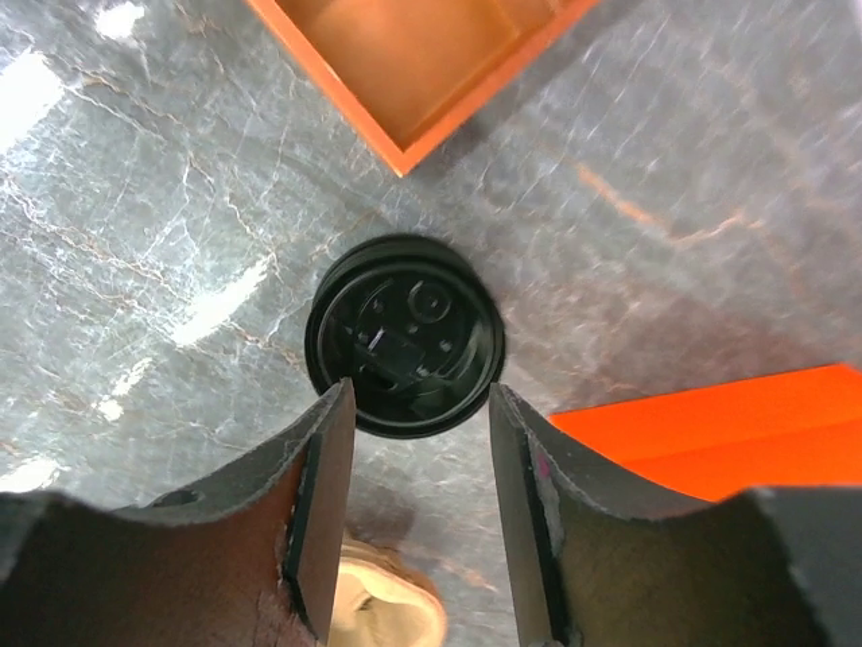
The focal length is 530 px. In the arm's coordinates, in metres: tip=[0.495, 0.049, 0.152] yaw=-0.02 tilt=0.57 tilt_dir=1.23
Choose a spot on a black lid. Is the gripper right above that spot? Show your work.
Black lid: pixel (406, 322)
Where the gripper would land: (381, 303)
Error right in the picture ≈ 0.011 m
Error up in the picture ≈ -0.010 m
Picture right, in the arm's axes = (cos(yaw), sin(yaw)) = (cos(-0.02), sin(-0.02)) = (1.000, -0.020)
Picture up, in the arm's axes = (-sin(yaw), cos(yaw)) = (0.020, 1.000)
Move = error right × picture right + error up × picture up = 0.011 × (1.000, -0.020) + (-0.010) × (0.020, 1.000) = (0.011, -0.010) m
Target = tip + move = (0.495, 0.049) + (0.011, -0.010) = (0.506, 0.039) m
Length of the move = √(0.011² + (-0.010)²) = 0.015 m
Lined up (within 0.02 m)? 0.015 < 0.02, so yes
